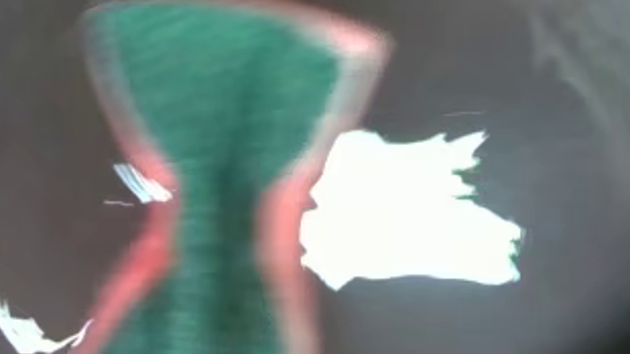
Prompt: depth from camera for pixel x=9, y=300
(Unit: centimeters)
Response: around 14.3 cm

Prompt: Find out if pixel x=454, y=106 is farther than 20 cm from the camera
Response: no

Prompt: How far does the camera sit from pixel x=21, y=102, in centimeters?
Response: around 13.5 cm

